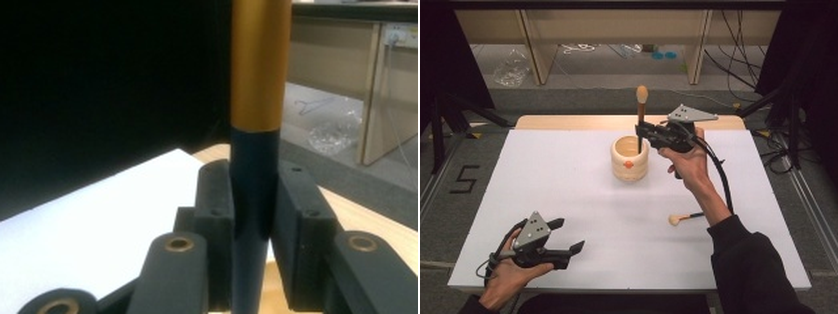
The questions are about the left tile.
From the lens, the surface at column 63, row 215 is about 0.460 m away.
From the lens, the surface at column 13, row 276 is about 0.371 m away.
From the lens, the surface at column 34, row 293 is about 0.348 m away.
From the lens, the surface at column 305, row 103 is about 2.507 m away.
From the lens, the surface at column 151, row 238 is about 0.408 m away.
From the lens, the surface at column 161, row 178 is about 0.520 m away.
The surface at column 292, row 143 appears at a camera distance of 2.019 m.
